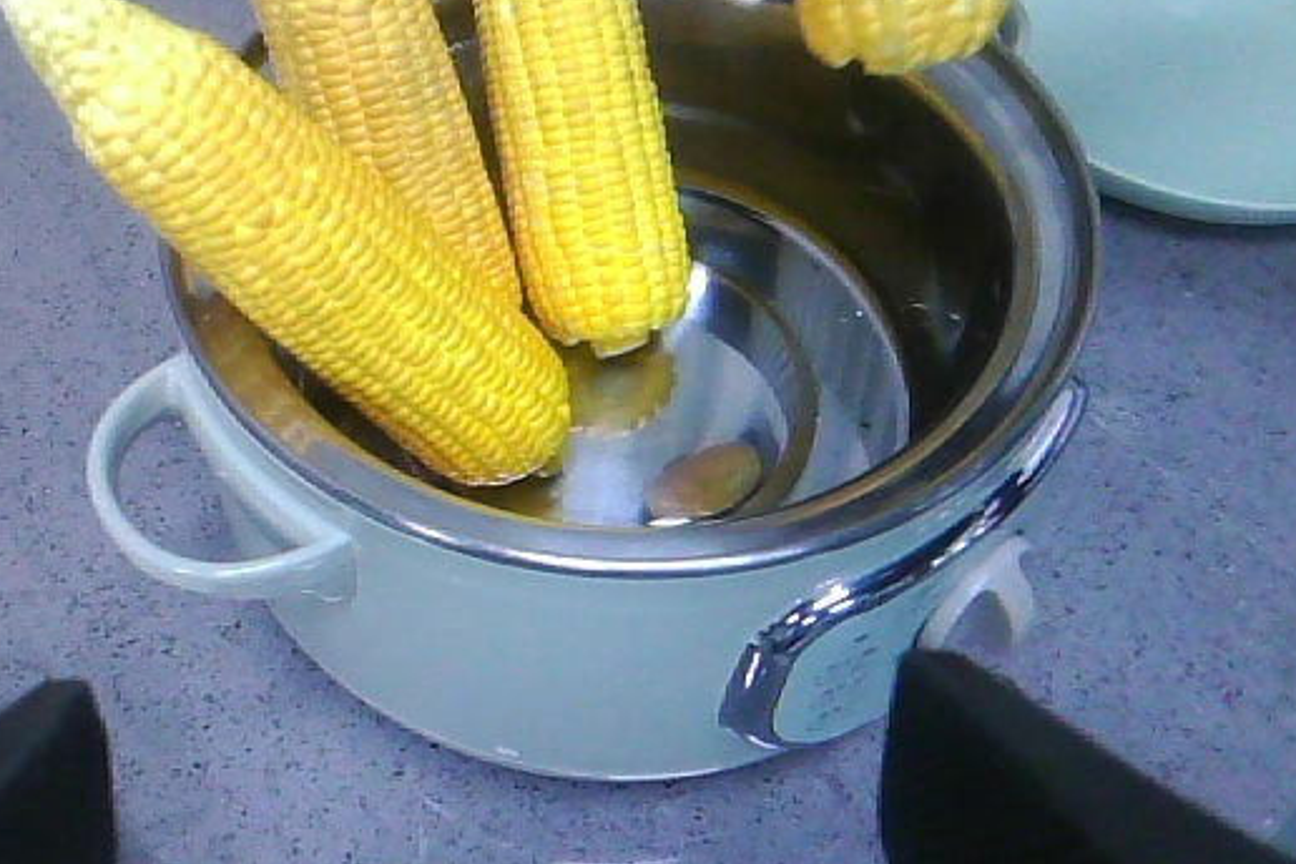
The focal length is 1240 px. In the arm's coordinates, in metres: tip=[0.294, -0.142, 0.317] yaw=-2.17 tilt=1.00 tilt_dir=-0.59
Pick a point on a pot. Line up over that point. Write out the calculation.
Pot: at (877, 337)
Where the gripper would land: below the image
Offset right in the image ≈ 0.121 m
Offset up in the image ≈ 0.205 m
Image right, in the arm's axes = (cos(yaw), sin(yaw)) = (cos(-2.17), sin(-2.17)) = (-0.564, -0.826)
Image up, in the arm's axes = (-sin(yaw), cos(yaw)) = (0.826, -0.564)
Move = offset right * image right + offset up * image up = 0.121 * (-0.564, -0.826) + 0.205 * (0.826, -0.564) = (0.101, -0.216) m
New position = tip + move = (0.294, -0.142) + (0.101, -0.216) = (0.395, -0.358) m
Length of the move = sqrt(0.101^2 + (-0.216)^2) = 0.238 m
Lined up before moving (within 0.02 m)? 0.238 >= 0.02, so no
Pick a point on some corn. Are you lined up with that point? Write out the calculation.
Corn: at (312, 247)
Where the gripper would land: below the image
Offset right in the image ≈ -0.041 m
Offset up in the image ≈ 0.155 m
Image right, in the arm's axes = (cos(yaw), sin(yaw)) = (cos(-2.17), sin(-2.17)) = (-0.564, -0.826)
Image up, in the arm's axes = (-sin(yaw), cos(yaw)) = (0.826, -0.564)
Move = offset right * image right + offset up * image up = -0.041 * (-0.564, -0.826) + 0.155 * (0.826, -0.564) = (0.151, -0.054) m
New position = tip + move = (0.294, -0.142) + (0.151, -0.054) = (0.445, -0.196) m
Length of the move = sqrt(0.151^2 + (-0.054)^2) = 0.160 m
Lined up (within 0.02 m)? 0.160 >= 0.02, so no
